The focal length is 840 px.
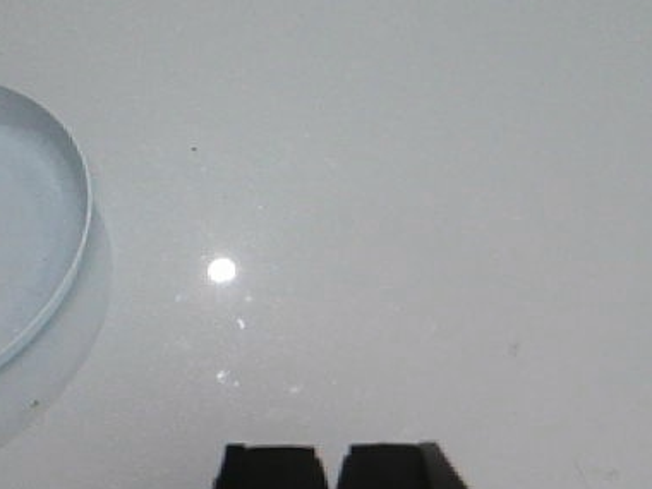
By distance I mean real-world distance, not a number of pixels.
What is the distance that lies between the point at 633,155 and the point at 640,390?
0.410 ft

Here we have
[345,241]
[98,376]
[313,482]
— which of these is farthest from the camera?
[345,241]

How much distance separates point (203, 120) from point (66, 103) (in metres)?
0.073

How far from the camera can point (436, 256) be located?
1.256ft

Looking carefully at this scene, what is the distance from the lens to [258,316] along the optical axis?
1.205ft

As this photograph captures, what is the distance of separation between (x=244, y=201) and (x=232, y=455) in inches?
11.77

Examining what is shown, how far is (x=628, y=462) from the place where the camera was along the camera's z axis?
0.327 meters

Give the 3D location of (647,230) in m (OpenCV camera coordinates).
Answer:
(0.146, -0.006, 0.389)

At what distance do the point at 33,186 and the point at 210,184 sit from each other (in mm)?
85

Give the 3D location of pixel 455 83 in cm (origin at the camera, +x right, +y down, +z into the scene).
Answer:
(6.7, -8.3, 44.3)

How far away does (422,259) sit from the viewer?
0.382m

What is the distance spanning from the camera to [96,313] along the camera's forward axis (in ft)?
1.214

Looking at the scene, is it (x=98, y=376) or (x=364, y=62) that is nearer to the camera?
(x=98, y=376)

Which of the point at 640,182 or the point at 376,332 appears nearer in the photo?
the point at 376,332

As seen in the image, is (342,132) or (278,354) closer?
(278,354)

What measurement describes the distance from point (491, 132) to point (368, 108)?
2.49 inches

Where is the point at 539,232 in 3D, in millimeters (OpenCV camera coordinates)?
(98, -5, 389)

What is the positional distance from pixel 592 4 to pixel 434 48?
0.307ft

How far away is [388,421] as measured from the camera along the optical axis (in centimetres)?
33.9

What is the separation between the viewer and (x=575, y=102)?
434 millimetres

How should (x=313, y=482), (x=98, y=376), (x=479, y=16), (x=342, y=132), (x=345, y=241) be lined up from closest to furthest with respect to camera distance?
(x=313, y=482), (x=98, y=376), (x=345, y=241), (x=342, y=132), (x=479, y=16)

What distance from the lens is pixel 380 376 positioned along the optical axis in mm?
350

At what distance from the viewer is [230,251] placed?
0.387m
